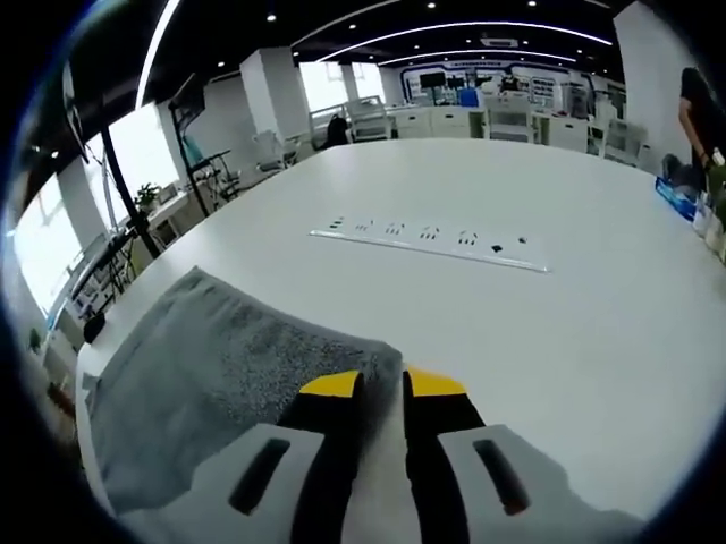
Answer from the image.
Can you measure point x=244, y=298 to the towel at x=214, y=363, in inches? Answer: 3.2 inches
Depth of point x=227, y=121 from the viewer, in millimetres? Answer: 3394 millimetres, roughly.
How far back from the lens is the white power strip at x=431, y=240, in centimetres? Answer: Around 24.2 centimetres.
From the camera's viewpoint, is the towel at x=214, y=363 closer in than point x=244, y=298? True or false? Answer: True.
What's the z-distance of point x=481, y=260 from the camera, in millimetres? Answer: Roughly 204 millimetres from the viewpoint.
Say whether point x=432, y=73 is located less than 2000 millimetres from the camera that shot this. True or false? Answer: False.
